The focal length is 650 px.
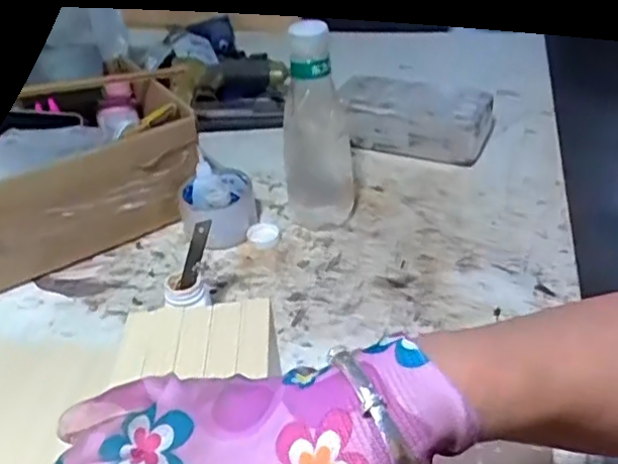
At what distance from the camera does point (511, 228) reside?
28.40 inches

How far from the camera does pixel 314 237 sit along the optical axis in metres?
0.75

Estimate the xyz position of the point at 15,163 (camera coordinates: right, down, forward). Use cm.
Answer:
(-30.6, -7.1, 67.4)

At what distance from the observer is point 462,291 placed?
655 mm

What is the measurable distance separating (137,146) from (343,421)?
0.54 meters

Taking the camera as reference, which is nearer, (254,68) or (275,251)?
(275,251)

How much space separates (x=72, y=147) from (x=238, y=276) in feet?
0.76

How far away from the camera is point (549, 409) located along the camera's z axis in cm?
25.3

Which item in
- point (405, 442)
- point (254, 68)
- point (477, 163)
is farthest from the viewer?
point (254, 68)

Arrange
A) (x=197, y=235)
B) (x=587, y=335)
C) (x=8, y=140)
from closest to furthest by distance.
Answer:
(x=587, y=335) → (x=197, y=235) → (x=8, y=140)

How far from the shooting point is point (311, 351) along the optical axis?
61.1cm

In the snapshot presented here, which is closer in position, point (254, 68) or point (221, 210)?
point (221, 210)

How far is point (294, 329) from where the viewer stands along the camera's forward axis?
25.04 inches

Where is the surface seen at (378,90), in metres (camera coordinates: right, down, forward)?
(0.104, -0.213, 0.970)

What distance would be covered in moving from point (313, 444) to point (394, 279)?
46.2 cm

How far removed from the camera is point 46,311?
68.8 cm

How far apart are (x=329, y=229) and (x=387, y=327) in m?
0.17

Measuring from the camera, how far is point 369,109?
33.23 inches

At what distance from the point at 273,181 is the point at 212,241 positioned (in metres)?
0.16

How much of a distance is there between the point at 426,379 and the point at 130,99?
30.56 inches

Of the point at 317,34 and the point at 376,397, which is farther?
the point at 317,34

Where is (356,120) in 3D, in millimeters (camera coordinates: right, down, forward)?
(64, -150, 868)

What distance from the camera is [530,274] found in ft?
2.17
